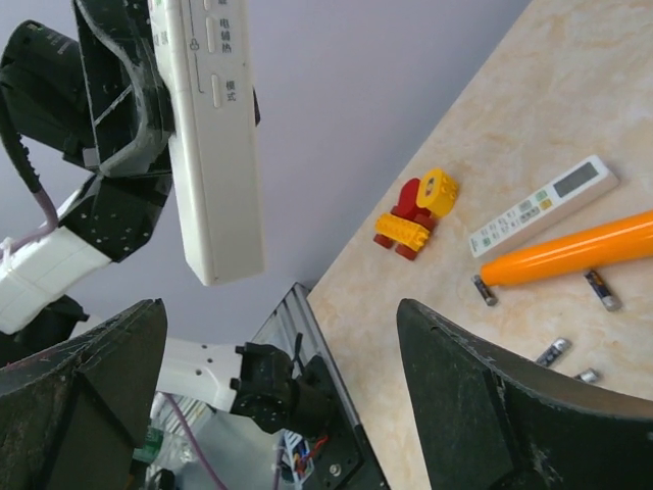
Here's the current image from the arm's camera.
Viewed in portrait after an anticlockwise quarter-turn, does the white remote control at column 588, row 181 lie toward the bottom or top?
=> Top.
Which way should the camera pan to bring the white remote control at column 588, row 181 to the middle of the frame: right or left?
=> Right.
